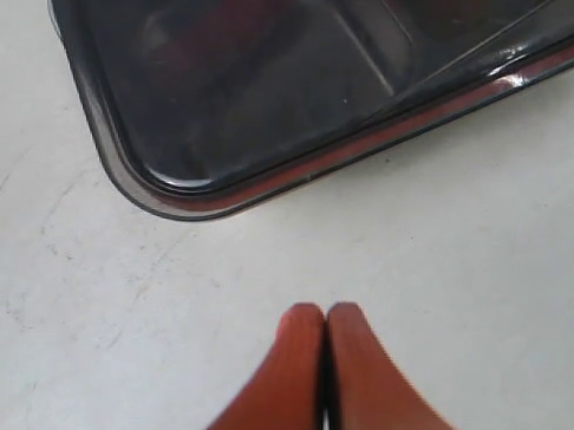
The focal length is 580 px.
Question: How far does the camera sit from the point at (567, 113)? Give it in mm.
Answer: approx. 270 mm

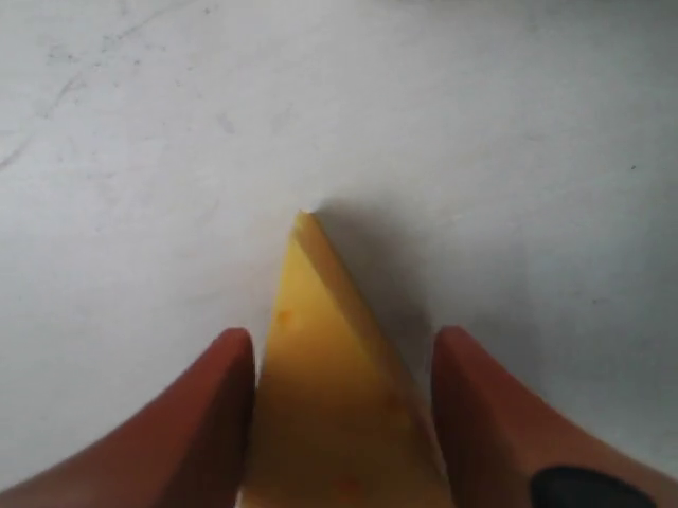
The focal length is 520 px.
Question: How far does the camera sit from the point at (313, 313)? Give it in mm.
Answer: approx. 101 mm

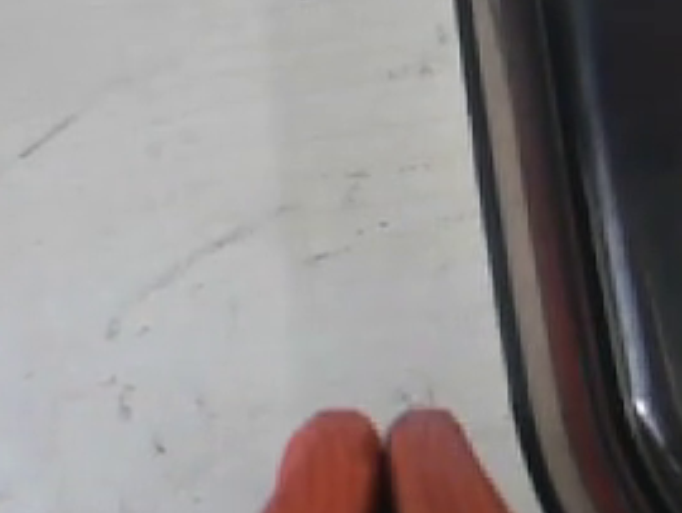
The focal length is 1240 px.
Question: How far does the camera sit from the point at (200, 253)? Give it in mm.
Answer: approx. 210 mm

